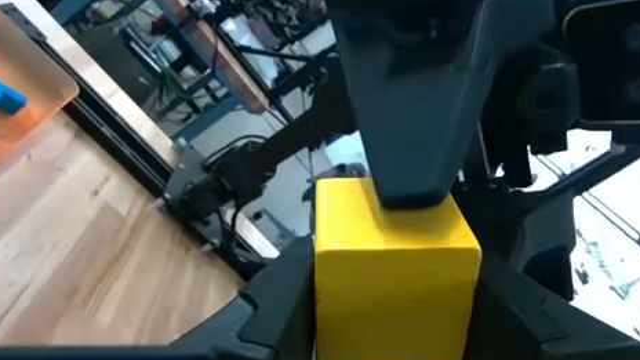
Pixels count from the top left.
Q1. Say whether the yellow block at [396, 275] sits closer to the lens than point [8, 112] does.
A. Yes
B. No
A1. A

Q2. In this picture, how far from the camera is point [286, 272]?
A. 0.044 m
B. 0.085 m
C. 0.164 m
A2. B

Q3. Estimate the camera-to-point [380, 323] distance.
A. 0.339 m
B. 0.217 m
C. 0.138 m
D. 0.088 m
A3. D

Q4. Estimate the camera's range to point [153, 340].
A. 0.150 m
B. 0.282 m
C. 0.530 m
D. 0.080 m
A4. C

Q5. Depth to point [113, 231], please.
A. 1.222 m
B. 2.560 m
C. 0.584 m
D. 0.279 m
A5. C

